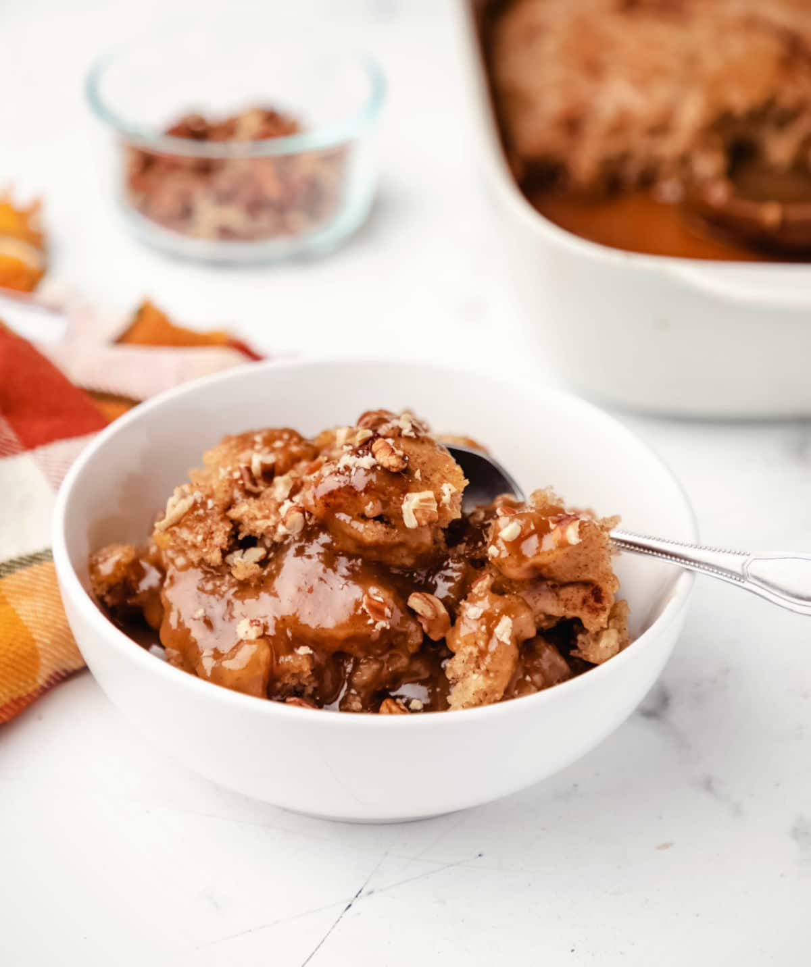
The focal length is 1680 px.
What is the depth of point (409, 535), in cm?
36.9
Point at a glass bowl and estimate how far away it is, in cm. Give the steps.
Position in the image: (250, 165)
Endpoints: (96, 113), (372, 165)
Apparent size = √((372 - 96)² + (165 - 113)²) = 281 px
Actual size ≈ 10.3 cm
Depth = focal length · actual size / apparent size = 1680 · 10.3 / 281 = 61.6 cm
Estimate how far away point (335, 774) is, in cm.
34.0
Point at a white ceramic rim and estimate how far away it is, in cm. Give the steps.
Position in the image: (288, 709)
Endpoints: (51, 544), (685, 602)
Apparent size = √((685 - 51)² + (602 - 544)²) = 637 px
Actual size ≈ 13.3 cm
Depth = focal length · actual size / apparent size = 1680 · 13.3 / 637 = 35.1 cm
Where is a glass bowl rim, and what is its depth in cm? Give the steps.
Position in the image: (238, 148)
Endpoints: (96, 116), (374, 119)
Apparent size = √((374 - 96)² + (119 - 116)²) = 278 px
Actual size ≈ 9.9 cm
Depth = focal length · actual size / apparent size = 1680 · 9.9 / 278 = 59.8 cm
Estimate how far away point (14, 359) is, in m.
0.461
